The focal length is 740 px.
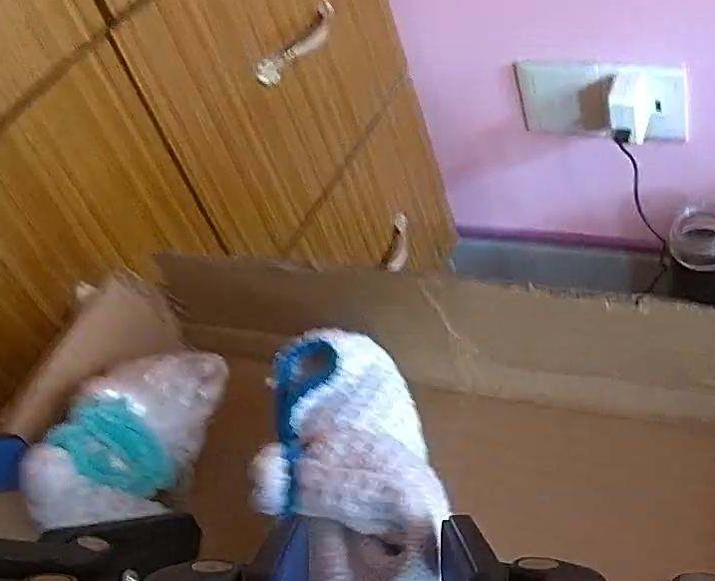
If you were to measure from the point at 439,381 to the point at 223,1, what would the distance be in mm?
357

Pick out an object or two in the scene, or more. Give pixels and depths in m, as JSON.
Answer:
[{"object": "pale knit sock", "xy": [367, 481], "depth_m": 0.139}, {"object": "small jar", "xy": [703, 247], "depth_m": 0.651}]

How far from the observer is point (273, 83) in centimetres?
54.6

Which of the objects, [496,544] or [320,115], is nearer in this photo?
[496,544]

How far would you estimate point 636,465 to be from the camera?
197mm

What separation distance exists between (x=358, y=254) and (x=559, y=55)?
26.7 centimetres

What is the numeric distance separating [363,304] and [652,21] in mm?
505

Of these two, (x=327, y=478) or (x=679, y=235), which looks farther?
(x=679, y=235)

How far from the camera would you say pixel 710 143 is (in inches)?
25.86

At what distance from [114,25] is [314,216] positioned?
0.830 ft

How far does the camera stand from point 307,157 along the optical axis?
1.962 ft

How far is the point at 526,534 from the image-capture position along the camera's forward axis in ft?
0.638

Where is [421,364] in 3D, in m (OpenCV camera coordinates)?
(0.021, 0.024, 0.241)

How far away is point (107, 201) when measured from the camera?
419mm

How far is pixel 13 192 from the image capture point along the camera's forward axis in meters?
0.361

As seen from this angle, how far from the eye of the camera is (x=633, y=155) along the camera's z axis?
70.5 cm

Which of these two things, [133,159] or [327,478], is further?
[133,159]

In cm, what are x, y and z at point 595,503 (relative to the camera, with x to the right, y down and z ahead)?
(6.6, 5.8, 19.3)
